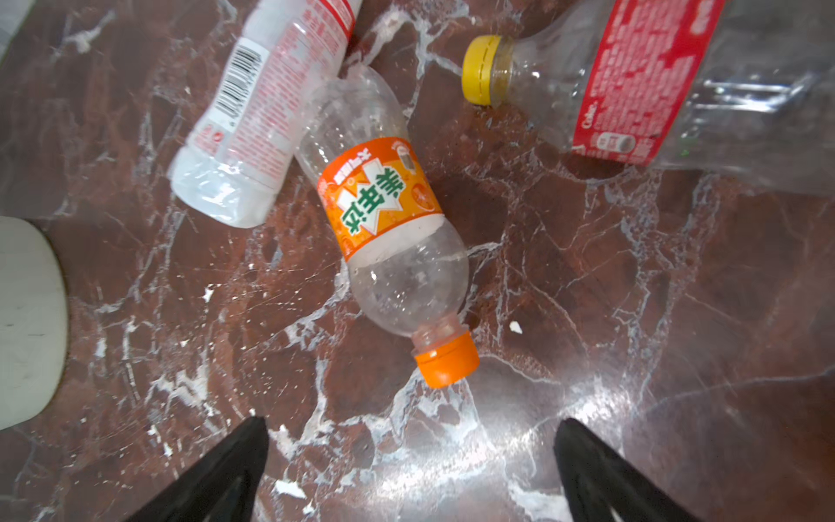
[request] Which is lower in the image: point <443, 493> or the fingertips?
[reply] In the image, point <443, 493> appears lower than the fingertips.
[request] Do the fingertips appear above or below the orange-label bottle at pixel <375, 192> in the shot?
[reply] In the shot, the fingertips are below the orange-label bottle at pixel <375, 192>.
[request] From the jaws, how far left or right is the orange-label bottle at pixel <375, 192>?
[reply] Close to 16mm to the left.
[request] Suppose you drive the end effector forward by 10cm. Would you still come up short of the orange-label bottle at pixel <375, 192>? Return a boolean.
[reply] False
